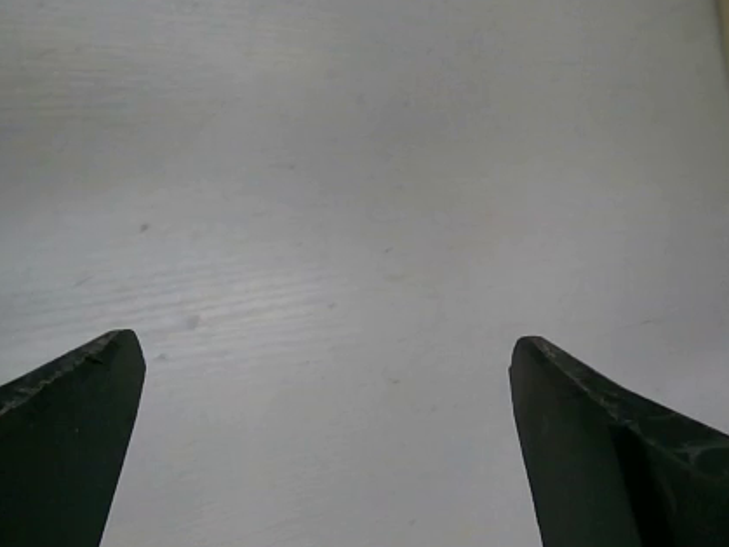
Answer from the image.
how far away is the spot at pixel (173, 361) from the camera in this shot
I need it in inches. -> Approx. 11.3 in.
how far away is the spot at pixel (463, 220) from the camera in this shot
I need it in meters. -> Approx. 0.351 m.
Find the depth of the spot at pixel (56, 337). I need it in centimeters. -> Approx. 26.0 cm.
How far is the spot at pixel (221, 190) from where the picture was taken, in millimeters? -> Approx. 282 mm.
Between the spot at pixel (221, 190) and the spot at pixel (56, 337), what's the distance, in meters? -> Approx. 0.087 m.
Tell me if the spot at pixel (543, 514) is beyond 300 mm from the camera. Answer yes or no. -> No.
